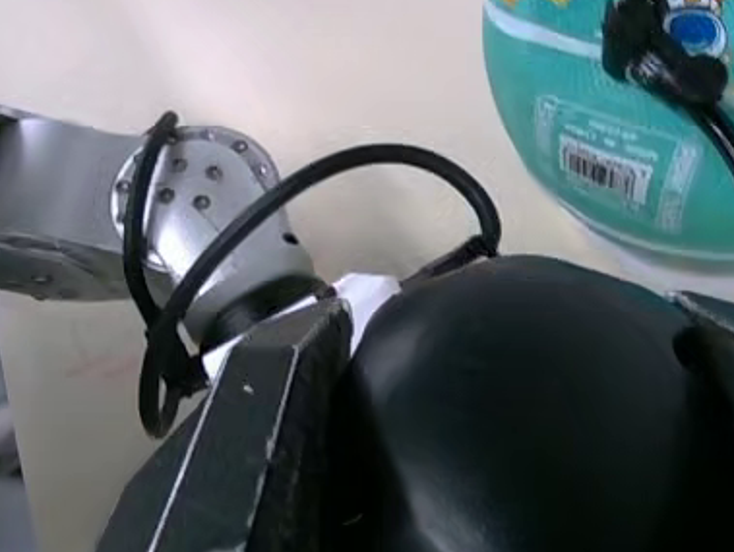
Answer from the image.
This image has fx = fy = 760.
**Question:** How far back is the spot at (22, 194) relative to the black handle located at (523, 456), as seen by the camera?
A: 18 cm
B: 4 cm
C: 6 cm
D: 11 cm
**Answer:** A

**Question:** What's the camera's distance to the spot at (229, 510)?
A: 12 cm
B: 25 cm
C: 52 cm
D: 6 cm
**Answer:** D

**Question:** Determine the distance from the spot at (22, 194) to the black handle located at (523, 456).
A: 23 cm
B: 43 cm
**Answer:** A

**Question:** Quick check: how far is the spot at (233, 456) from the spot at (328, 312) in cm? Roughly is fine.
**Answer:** 3 cm.

